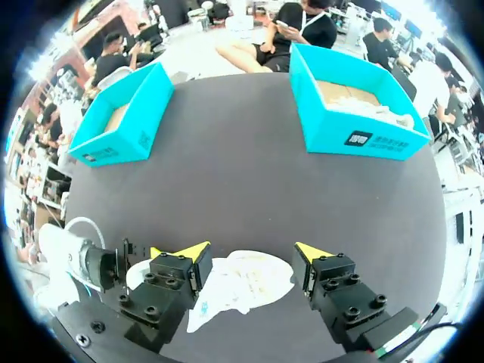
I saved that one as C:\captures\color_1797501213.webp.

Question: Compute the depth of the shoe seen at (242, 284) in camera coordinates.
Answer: 19.5 cm

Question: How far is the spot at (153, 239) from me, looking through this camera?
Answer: 29.8 cm

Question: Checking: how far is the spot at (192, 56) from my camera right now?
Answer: 106.2 cm

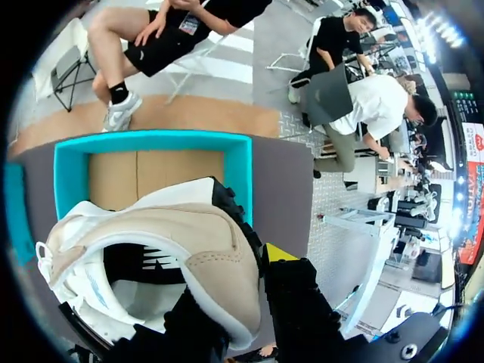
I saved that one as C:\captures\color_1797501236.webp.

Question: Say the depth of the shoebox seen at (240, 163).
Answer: 29.0 cm

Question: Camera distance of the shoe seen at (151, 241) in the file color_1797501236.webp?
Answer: 6.2 cm

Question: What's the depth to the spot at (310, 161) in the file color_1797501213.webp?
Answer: 33.9 cm

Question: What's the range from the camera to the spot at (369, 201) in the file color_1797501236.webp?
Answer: 240.3 cm

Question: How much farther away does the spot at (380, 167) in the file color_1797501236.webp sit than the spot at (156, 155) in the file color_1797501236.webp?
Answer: 113.1 cm

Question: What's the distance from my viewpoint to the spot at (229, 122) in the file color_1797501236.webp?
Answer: 116.7 cm

